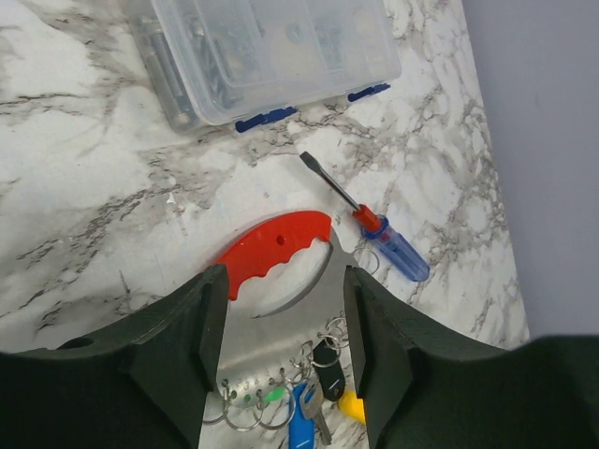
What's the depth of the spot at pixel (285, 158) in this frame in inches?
approx. 10.1 in
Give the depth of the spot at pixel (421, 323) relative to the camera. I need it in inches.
approx. 3.5 in
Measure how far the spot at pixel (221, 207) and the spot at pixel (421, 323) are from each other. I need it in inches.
approx. 5.9 in
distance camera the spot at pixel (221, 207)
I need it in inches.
approx. 8.4 in
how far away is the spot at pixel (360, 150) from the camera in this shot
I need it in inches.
approx. 12.8 in
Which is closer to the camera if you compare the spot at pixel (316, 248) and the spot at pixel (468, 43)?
the spot at pixel (316, 248)
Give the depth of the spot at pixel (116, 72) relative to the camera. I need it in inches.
approx. 7.0 in
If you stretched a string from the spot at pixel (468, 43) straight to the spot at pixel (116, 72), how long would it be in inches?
approx. 23.2 in
